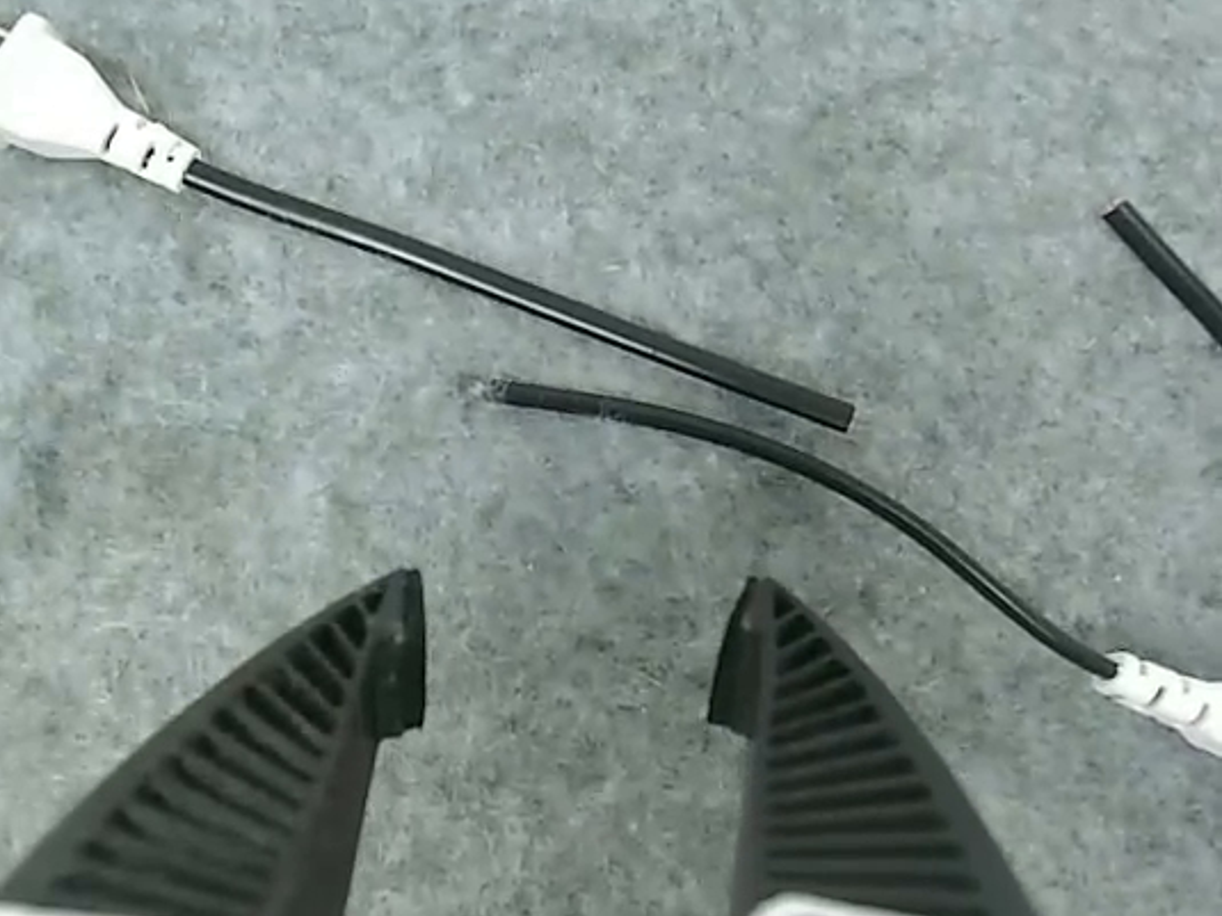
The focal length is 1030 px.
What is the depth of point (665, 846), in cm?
17.0
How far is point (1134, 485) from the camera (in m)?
0.192
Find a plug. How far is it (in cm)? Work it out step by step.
Position in the image: (39, 99)
Edges: (23, 149), (92, 67)
Size in pixels = √((92 − 23)² + (149 − 67)²) = 107 px
True size ≈ 2.0 cm
Depth = focal length × true size ÷ size in pixels = 1030 × 2.0 ÷ 107 = 19.3 cm
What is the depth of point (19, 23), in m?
0.192
